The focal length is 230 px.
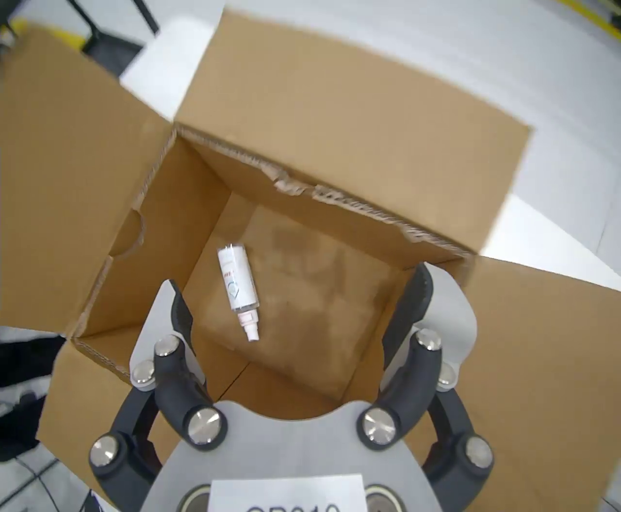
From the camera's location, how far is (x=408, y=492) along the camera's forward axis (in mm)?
48

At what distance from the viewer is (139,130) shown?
0.653ft

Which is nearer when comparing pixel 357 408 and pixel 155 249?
pixel 357 408

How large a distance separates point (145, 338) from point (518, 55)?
178.3 centimetres

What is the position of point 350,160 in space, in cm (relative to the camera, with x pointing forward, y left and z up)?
(20.4, -3.7, 7.8)

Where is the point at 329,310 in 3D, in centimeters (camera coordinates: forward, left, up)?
(34.3, -3.1, -8.8)

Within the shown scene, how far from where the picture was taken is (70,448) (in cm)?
18.6

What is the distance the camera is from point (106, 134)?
182 mm

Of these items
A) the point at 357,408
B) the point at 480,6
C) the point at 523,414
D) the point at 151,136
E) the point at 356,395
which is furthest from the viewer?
the point at 480,6

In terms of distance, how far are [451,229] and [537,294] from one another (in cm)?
8.1

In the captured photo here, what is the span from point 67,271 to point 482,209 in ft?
1.165

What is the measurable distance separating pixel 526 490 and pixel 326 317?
9.73 inches

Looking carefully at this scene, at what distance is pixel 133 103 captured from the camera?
187mm

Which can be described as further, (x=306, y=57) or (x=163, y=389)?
(x=306, y=57)

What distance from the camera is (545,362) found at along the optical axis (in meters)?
0.154

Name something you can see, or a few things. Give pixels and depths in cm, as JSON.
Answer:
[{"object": "spray bottle", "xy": [238, 284], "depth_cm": 31.5}, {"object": "open cardboard box", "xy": [339, 121], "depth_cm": 20.5}]

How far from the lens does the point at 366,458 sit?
0.171 ft

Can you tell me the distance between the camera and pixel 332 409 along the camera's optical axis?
30.2 cm
